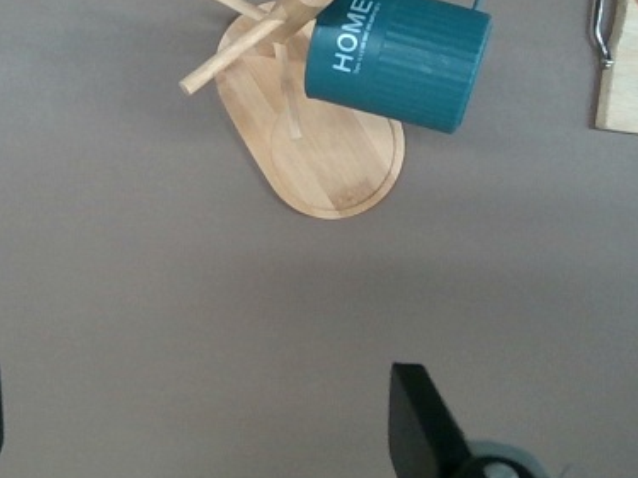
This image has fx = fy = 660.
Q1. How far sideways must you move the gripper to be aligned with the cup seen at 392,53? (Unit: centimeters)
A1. Right: 10.1 cm.

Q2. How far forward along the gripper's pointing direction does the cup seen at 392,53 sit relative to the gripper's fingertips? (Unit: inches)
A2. About 9.1 in.

